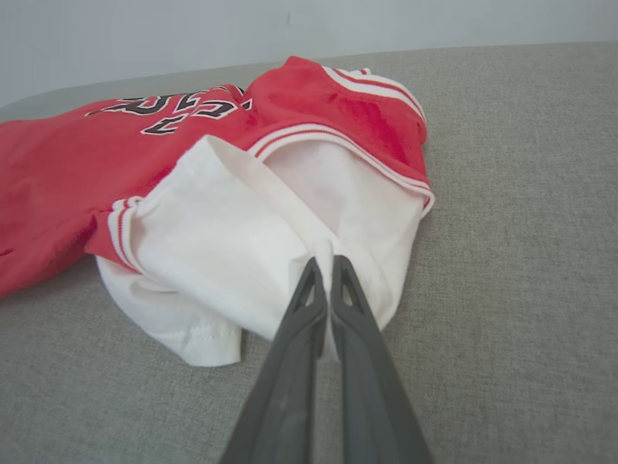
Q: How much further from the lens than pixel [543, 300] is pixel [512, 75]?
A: About 11.2 centimetres.
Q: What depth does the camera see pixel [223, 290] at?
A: 11.5 centimetres from the camera.
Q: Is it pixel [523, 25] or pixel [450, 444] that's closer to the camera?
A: Pixel [450, 444], by the look of it.
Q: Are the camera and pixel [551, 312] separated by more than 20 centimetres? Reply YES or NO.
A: NO.
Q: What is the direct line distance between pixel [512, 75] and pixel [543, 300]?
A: 20.0 centimetres
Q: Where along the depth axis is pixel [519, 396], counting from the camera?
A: Roughly 10.5 centimetres.
